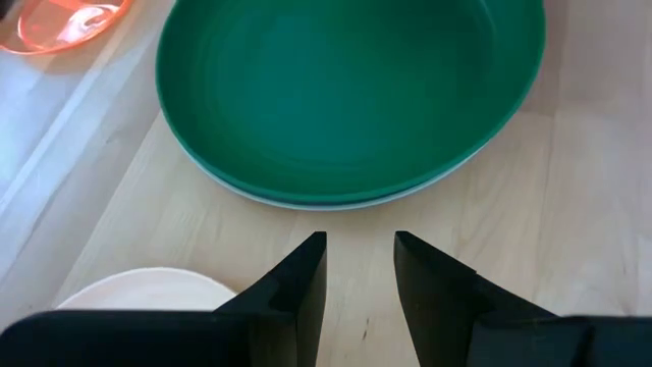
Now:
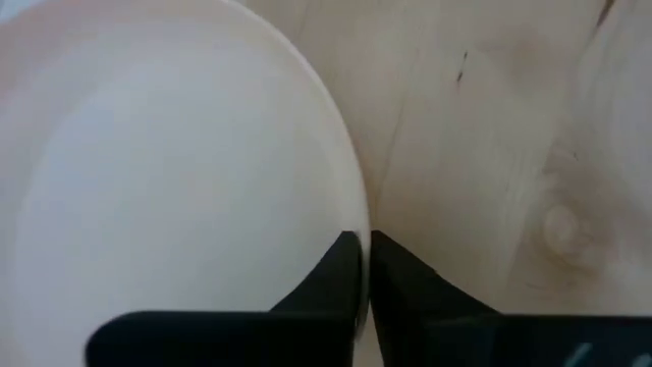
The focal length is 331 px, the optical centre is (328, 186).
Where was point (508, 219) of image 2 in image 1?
out of view
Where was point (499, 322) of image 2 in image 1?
on the gripper
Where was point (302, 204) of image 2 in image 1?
out of view
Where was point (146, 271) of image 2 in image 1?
out of view
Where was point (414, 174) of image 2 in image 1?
out of view
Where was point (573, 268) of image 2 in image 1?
out of view
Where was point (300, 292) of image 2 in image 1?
on the gripper
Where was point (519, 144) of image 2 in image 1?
out of view
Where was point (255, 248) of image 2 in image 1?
out of view
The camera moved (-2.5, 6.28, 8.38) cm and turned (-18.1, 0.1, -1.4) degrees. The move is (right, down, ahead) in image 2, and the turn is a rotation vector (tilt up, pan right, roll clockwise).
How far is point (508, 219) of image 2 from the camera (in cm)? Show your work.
Same point in image 1: out of view, so can't triangulate
Estimated depth ~ 11.4 cm
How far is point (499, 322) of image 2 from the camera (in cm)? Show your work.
Same point in image 1: it moves with the camera, so can't triangulate
Estimated depth ~ 3.6 cm
